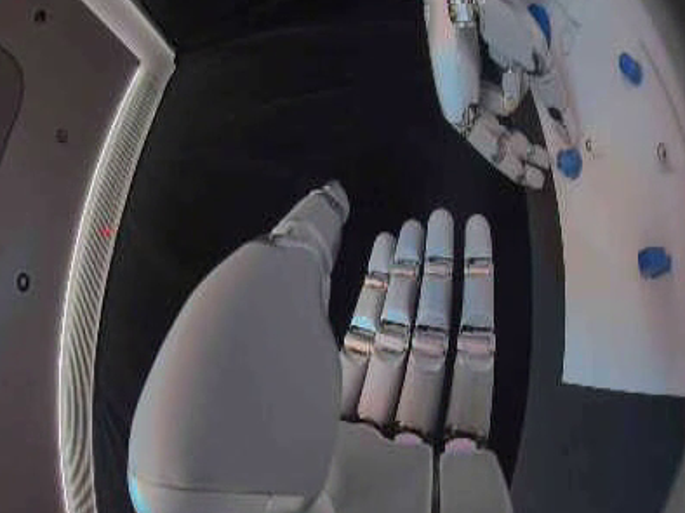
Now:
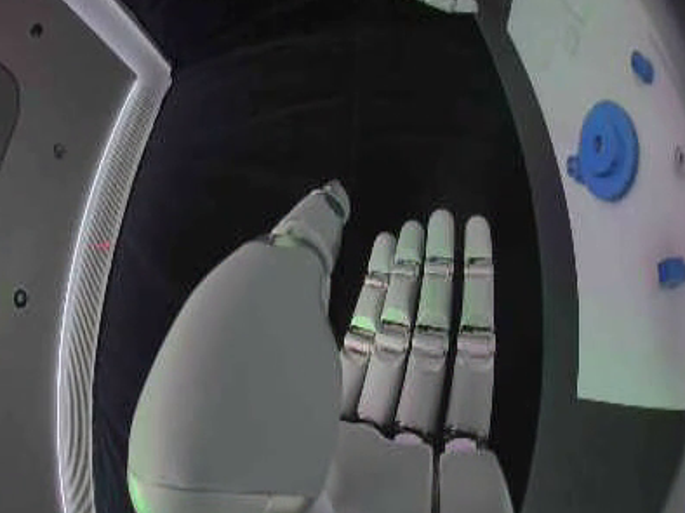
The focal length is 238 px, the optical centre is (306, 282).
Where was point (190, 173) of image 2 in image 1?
[193, 159]
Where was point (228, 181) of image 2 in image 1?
[231, 169]
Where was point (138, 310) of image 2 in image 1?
[139, 294]
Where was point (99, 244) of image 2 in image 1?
[102, 228]
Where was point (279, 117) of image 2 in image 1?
[281, 107]
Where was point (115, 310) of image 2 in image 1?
[117, 294]
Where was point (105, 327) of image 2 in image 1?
[106, 312]
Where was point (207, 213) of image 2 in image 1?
[209, 199]
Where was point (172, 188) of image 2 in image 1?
[175, 174]
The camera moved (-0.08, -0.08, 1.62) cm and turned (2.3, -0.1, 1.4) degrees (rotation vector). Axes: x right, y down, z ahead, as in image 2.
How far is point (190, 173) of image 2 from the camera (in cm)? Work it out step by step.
In image 1: (193, 159)
Lens distortion: too large to triangulate
Estimated depth ≈ 82.9 cm
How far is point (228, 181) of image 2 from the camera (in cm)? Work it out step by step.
In image 1: (231, 169)
Lens distortion: too large to triangulate
Estimated depth ≈ 73.7 cm
